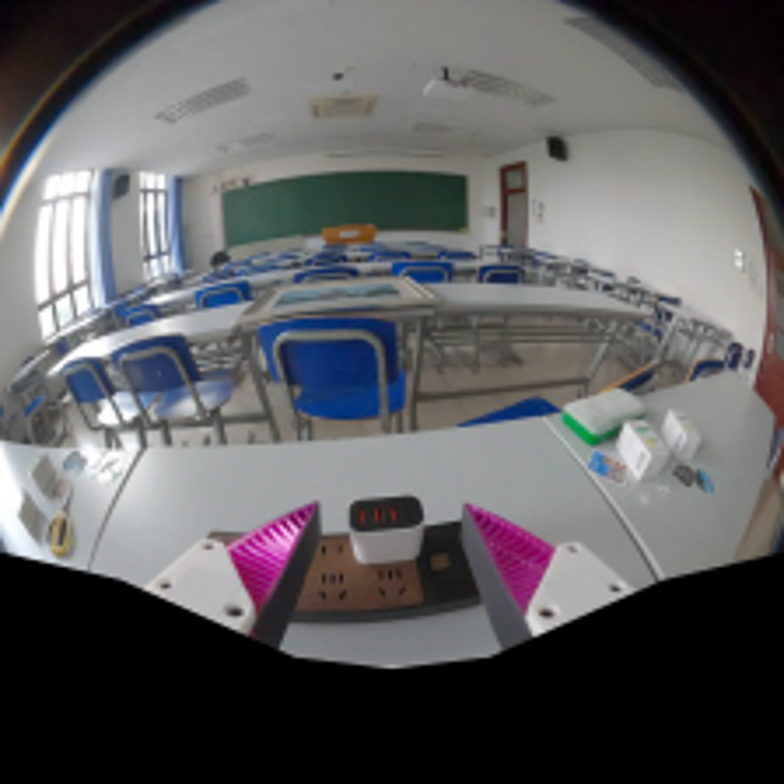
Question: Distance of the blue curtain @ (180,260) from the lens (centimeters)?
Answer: 506.6

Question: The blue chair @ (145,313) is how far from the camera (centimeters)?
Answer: 139.6

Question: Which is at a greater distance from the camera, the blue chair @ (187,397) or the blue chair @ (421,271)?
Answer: blue chair @ (421,271)

